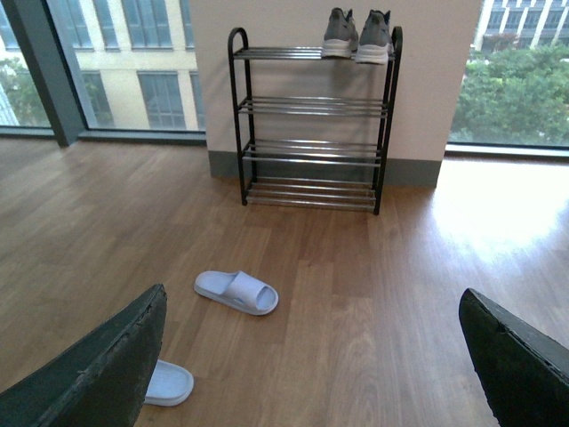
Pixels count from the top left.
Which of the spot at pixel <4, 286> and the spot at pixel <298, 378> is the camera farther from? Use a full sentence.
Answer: As for the spot at pixel <4, 286> and the spot at pixel <298, 378>, the farther away is the spot at pixel <4, 286>.
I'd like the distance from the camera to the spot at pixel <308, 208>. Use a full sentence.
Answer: The camera sees the spot at pixel <308, 208> at a depth of 118.7 cm.
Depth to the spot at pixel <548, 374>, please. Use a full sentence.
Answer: The distance between the lens and the spot at pixel <548, 374> is 6.9 cm.
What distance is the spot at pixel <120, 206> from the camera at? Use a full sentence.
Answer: The range from the camera to the spot at pixel <120, 206> is 120.3 cm.
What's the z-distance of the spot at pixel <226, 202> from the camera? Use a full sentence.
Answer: From the lens, the spot at pixel <226, 202> is about 122.9 cm away.
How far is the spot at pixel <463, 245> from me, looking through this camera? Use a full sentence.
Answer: In this image, the depth of the spot at pixel <463, 245> is roughly 101.8 cm.
